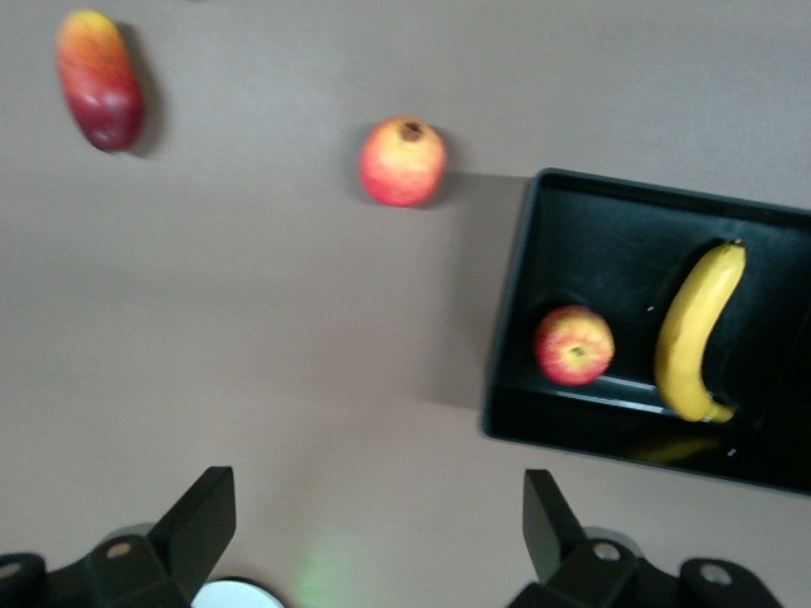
Side to side, the width of the apple at (403,157) is about 7 cm.
The tray at (603,243) is at a depth of 49 cm.
